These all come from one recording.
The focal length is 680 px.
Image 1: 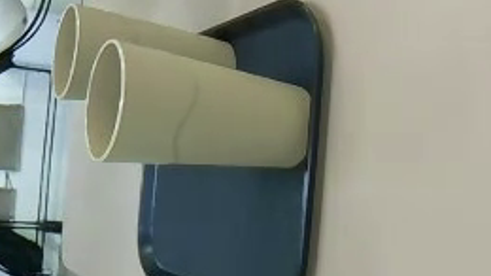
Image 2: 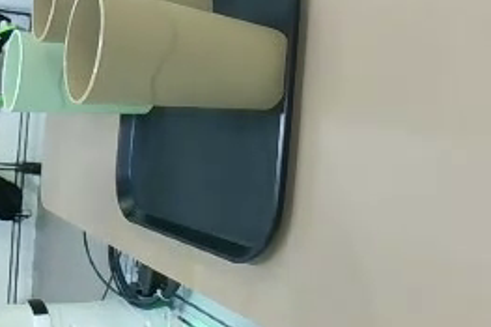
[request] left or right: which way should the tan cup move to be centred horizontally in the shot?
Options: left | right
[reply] right
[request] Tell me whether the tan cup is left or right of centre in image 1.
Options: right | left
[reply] left
